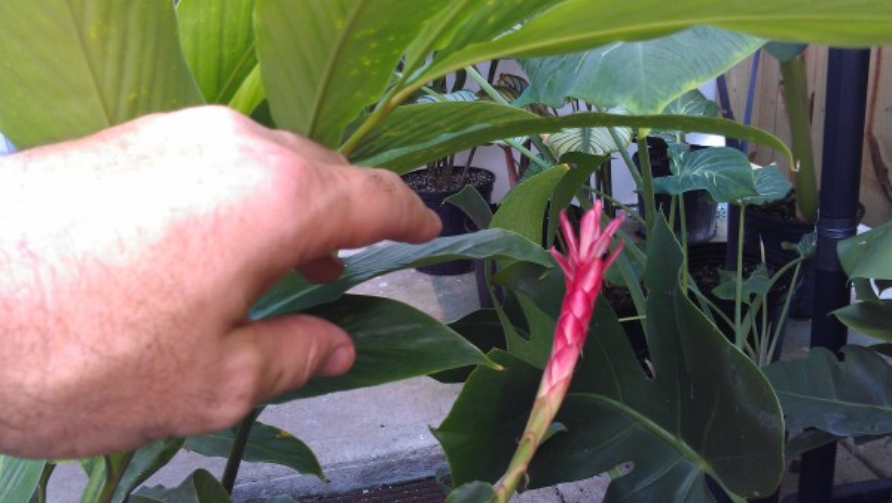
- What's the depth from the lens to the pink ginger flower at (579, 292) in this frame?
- Approximately 33.2 in.
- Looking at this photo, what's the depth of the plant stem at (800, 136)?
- Approximately 76.9 in.
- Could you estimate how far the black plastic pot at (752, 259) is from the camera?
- Approximately 84.6 in.
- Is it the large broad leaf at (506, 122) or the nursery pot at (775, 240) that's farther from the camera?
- The nursery pot.
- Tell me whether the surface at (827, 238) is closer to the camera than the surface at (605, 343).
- No.
